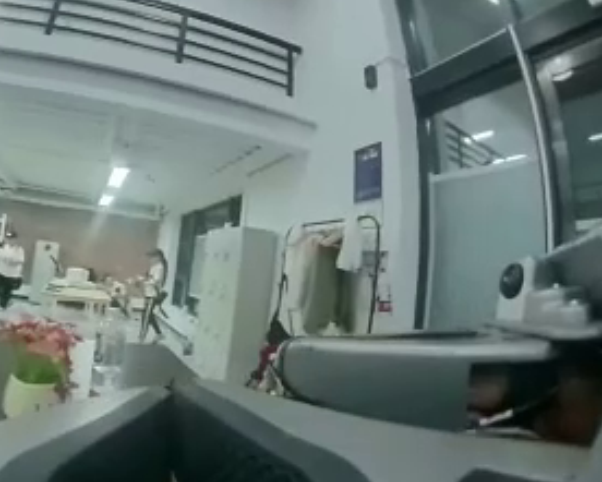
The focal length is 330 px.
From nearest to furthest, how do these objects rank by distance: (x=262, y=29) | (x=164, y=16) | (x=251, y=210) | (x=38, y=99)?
(x=38, y=99)
(x=164, y=16)
(x=262, y=29)
(x=251, y=210)

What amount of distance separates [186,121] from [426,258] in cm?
212.0

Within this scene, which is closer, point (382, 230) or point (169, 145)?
point (382, 230)

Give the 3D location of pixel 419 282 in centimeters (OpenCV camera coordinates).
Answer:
(87.2, 29.8, 255.9)

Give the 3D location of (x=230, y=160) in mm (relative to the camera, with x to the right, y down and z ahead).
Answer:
(-836, -1007, 3998)

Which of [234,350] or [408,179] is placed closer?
[408,179]

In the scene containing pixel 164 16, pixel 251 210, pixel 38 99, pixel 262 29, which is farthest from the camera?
pixel 251 210

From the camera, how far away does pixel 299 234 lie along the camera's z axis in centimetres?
289.8

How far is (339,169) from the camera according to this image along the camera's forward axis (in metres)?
2.91

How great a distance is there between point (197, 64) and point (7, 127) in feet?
7.05

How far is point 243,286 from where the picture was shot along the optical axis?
126.11 inches

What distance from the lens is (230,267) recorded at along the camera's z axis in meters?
3.30

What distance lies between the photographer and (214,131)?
2.71 m

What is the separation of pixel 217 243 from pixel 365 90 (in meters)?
2.12

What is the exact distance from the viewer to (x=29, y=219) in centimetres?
400.8

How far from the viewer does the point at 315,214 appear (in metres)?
3.08

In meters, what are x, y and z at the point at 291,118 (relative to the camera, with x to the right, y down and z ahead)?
(-0.048, -1.130, 3.061)

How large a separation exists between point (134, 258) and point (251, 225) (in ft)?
8.53

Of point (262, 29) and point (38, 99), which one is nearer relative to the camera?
point (38, 99)

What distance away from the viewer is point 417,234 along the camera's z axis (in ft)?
8.43

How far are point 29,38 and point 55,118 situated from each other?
3.180ft

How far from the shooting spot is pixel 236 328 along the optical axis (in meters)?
3.14

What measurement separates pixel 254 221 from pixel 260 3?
8.186ft
